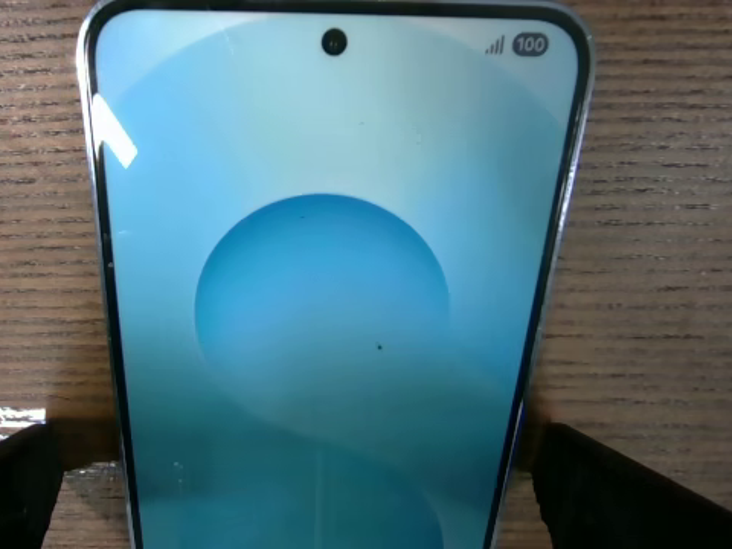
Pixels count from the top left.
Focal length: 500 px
How far should the hand move laterally to line up with the phone at 334,139?
=> right: 0.2 inches
How far away does the phone at 334,139 sit from the point where this was shot?
=> 2.8 inches
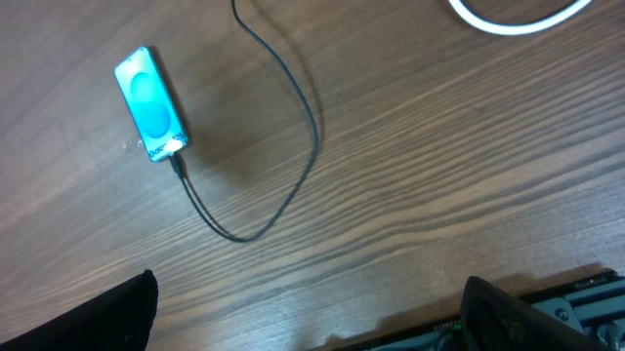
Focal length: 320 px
How far should the hand move laterally to line up with the phone at 154,113?
=> left: 8.2 inches
How far away does the phone at 154,113 sit from the point where this was shot?
=> 16.6 inches
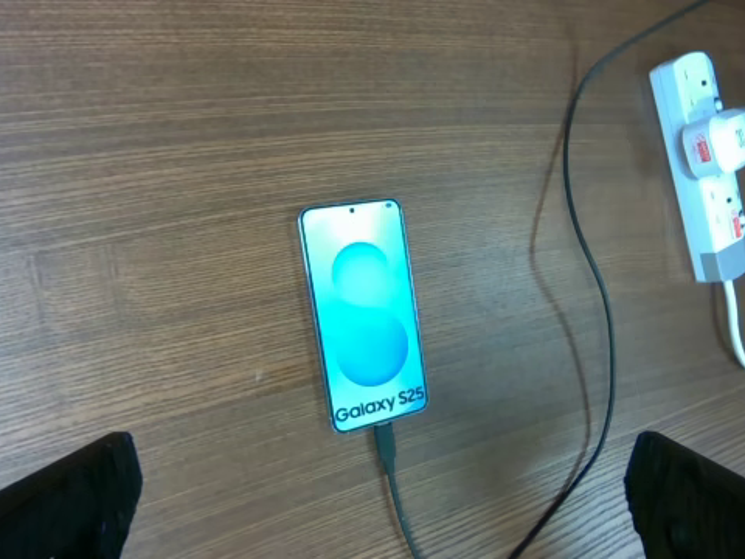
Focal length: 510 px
How far should the hand move laterally to line up with the phone at 353,238?
=> left: 0.9 inches
How far away does the phone at 353,238 sit from the point where this was shot?
=> 12.8 inches
